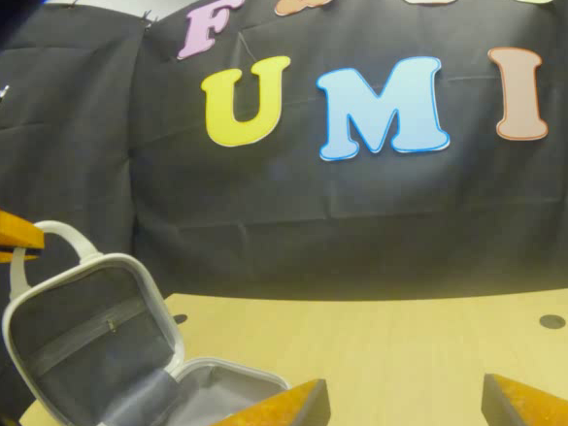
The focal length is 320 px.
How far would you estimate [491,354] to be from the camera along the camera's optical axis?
0.37 meters

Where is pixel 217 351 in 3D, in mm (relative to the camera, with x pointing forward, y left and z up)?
(552, 154, -292)

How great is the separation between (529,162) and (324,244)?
606 mm

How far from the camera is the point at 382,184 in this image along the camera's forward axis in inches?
30.28

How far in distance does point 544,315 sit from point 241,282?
2.828ft

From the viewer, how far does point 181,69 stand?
3.550 ft

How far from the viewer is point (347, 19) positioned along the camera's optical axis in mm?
783

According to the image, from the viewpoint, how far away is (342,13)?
2.588 ft

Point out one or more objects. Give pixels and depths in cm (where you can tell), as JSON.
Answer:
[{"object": "wooden table", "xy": [411, 350], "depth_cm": 44.8}, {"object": "small white suitcase", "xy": [90, 342]}, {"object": "lid handle", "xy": [63, 231]}]

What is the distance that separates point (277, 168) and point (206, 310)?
47.6 cm

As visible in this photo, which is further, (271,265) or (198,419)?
(271,265)

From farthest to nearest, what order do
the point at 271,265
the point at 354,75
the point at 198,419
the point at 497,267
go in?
the point at 271,265 > the point at 354,75 > the point at 497,267 > the point at 198,419

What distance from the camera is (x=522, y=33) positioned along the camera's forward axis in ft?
1.79

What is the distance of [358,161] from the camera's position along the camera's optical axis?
0.79 metres

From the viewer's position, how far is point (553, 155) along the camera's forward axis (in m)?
0.56

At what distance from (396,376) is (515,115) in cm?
73.7

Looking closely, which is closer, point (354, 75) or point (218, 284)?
point (354, 75)

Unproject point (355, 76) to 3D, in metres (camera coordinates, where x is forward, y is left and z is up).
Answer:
(0.780, -0.164, 0.434)
